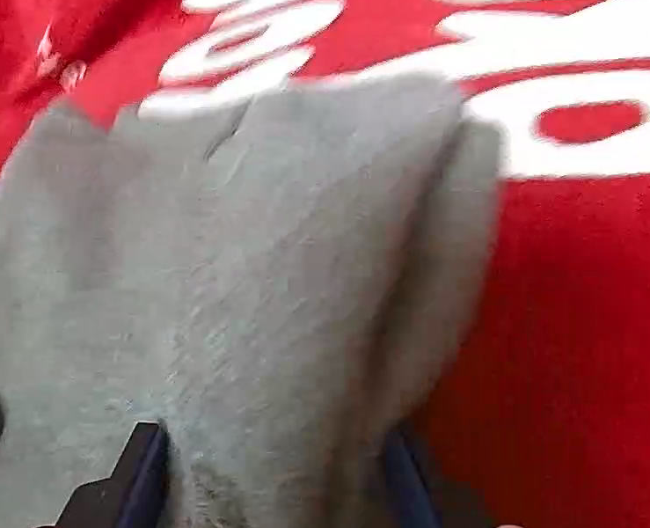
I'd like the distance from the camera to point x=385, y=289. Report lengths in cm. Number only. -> 13.1
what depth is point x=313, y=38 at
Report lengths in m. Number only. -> 0.292
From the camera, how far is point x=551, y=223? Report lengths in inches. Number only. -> 6.3
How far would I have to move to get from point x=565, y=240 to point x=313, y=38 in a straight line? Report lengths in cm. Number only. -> 19.9
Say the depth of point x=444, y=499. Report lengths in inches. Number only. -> 3.4
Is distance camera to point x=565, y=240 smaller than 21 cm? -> yep
